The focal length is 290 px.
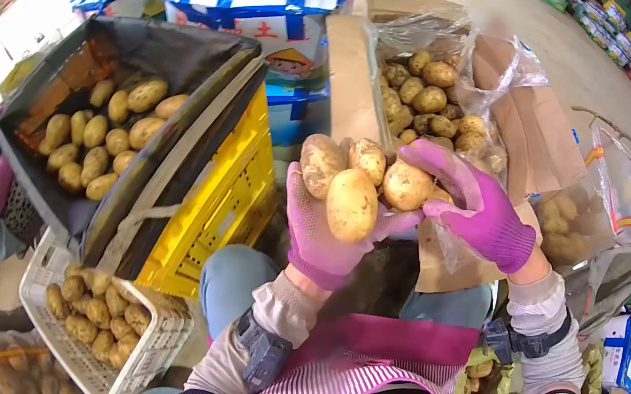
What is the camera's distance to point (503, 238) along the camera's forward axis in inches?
8.97

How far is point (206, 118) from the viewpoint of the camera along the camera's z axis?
1.228 feet

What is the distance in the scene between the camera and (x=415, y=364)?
450 millimetres

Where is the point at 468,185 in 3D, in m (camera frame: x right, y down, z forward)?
(0.144, -0.014, 0.246)

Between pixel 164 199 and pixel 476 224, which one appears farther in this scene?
pixel 164 199

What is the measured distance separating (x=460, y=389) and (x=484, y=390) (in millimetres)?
216

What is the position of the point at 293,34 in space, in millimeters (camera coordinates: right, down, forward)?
(-49, -348, 546)

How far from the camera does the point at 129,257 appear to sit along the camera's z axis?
13.03 inches

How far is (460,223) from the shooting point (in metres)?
0.248

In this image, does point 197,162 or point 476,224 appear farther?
point 197,162

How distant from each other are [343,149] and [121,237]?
299 millimetres

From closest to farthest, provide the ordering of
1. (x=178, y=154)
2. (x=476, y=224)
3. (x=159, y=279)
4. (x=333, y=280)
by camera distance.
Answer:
(x=476, y=224) → (x=333, y=280) → (x=178, y=154) → (x=159, y=279)

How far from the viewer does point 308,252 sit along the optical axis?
0.306 meters

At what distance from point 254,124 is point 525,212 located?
54.6 centimetres

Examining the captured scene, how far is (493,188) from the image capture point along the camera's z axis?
235 millimetres

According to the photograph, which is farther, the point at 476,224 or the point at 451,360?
the point at 451,360

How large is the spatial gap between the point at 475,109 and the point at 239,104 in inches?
20.19

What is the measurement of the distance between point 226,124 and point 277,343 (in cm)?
31.7

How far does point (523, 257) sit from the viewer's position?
0.736 feet

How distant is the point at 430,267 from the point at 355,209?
8.61 inches

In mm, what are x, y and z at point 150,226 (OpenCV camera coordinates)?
(-232, 37, 356)

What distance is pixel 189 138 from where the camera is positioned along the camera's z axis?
0.358 metres

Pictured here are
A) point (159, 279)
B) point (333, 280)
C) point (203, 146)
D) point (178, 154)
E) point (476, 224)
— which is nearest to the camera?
point (476, 224)
